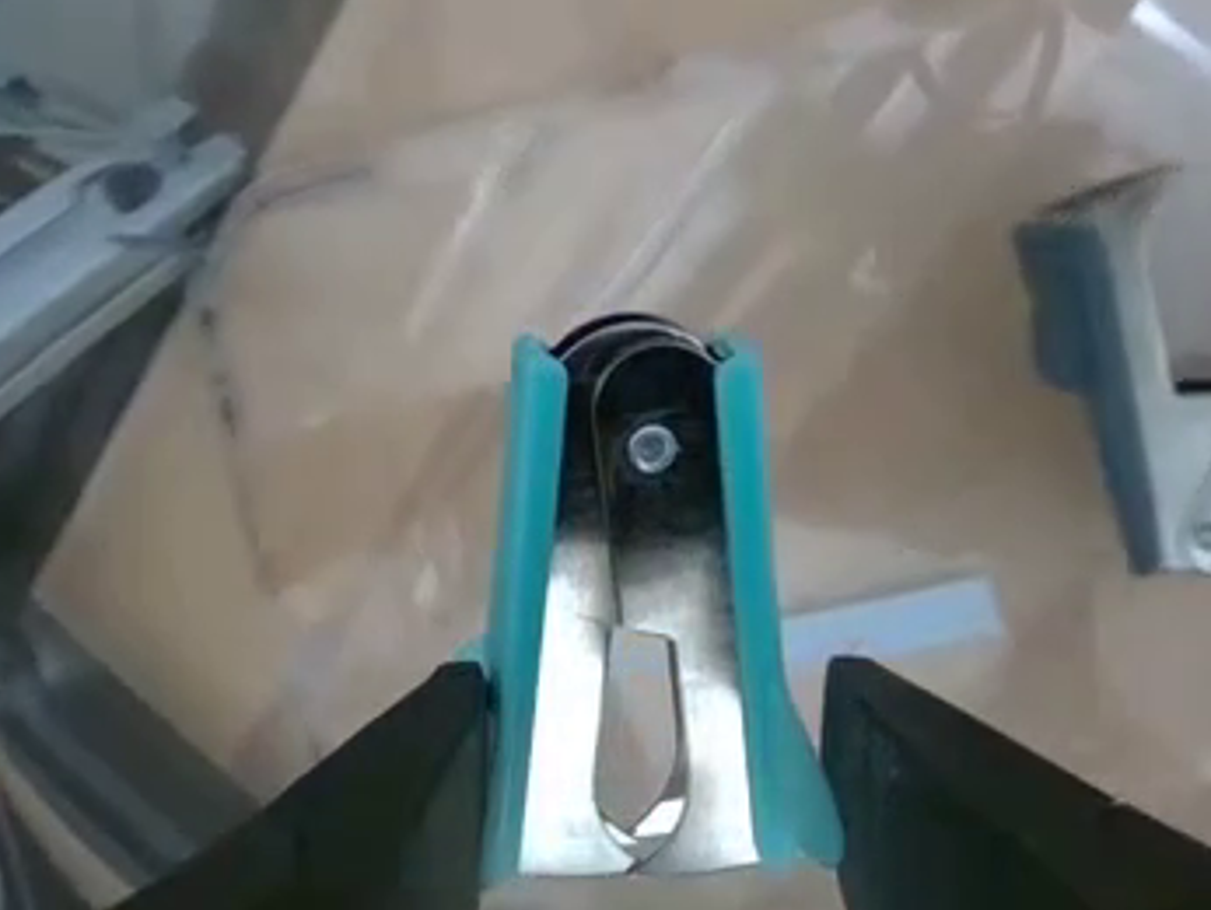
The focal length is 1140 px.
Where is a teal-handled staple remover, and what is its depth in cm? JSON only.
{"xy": [631, 505], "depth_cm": 10.0}
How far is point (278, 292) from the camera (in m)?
0.207
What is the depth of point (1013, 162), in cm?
16.4
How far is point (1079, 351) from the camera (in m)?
0.144
